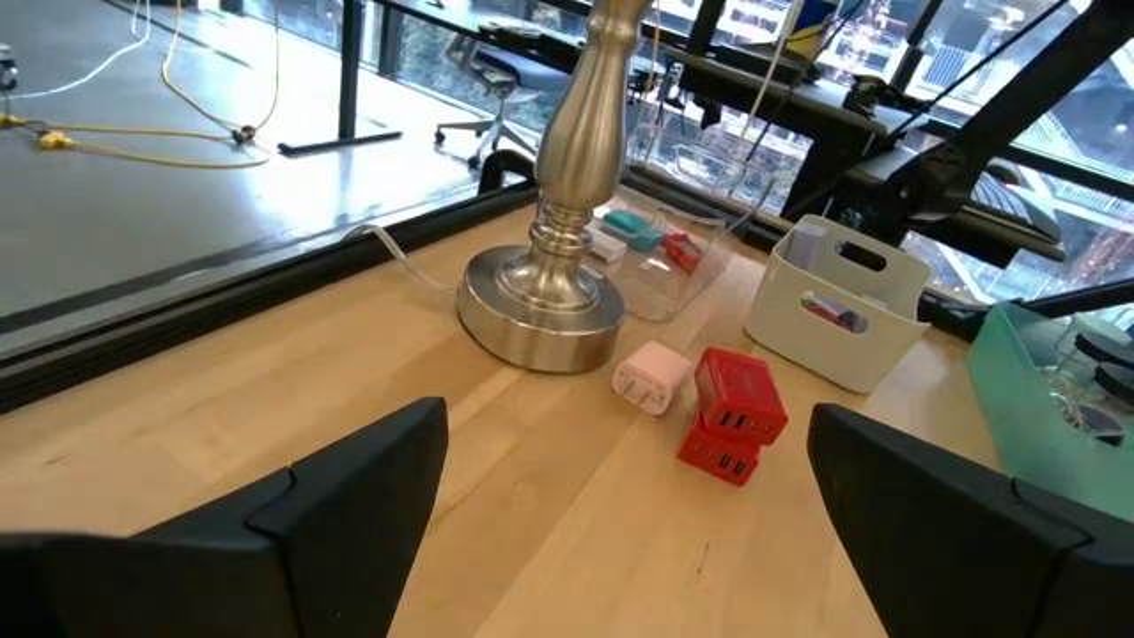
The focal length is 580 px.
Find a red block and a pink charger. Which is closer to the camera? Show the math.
Red block: at (741, 408), depth ≈ 34.1 cm
Pink charger: at (651, 374), depth ≈ 39.5 cm
Depths: 34.1 < 39.5
Answer: red block
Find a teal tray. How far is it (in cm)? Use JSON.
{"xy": [1081, 468], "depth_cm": 39.4}
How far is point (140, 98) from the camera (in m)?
2.825
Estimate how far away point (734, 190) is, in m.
0.907
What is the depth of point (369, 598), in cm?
7.8
